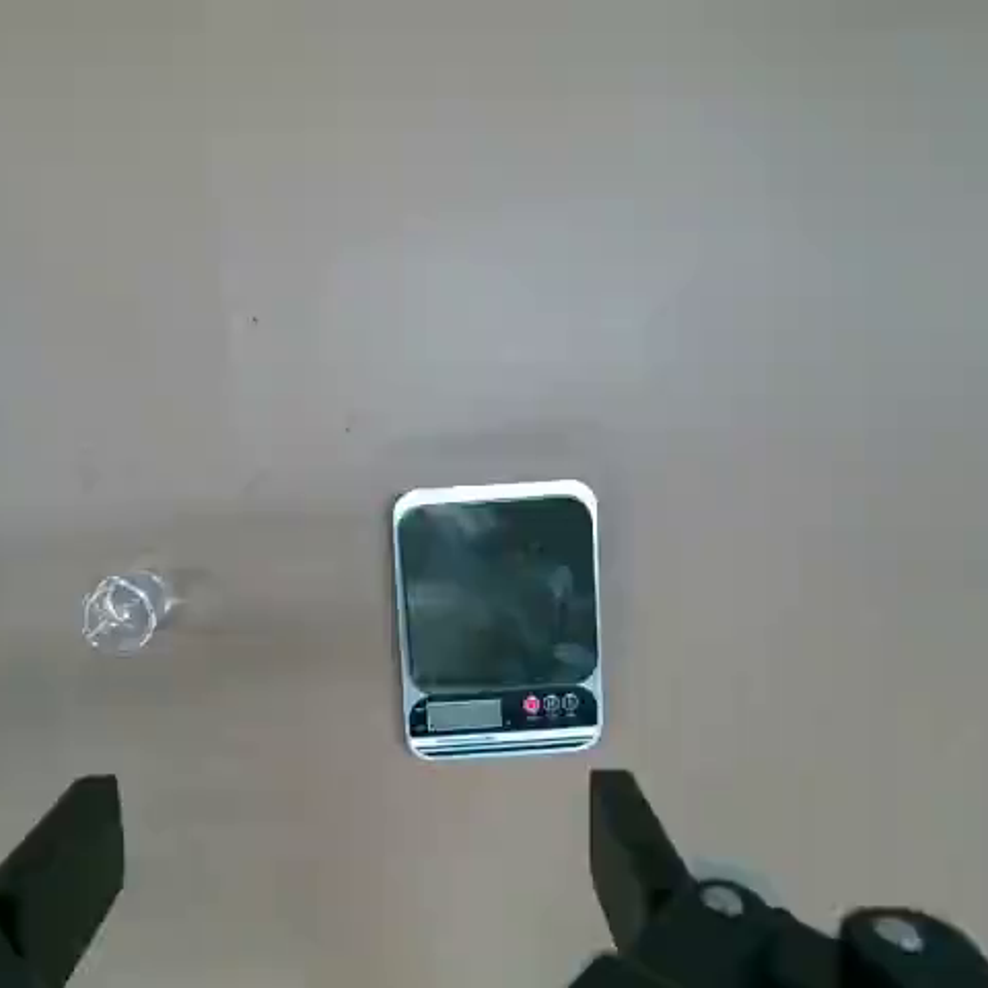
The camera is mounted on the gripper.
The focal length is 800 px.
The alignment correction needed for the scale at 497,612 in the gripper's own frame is 73 millimetres right and 77 millimetres down.
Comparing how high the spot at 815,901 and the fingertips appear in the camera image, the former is lower.
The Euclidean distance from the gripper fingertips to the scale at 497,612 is 430 millimetres.
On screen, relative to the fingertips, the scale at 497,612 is higher.
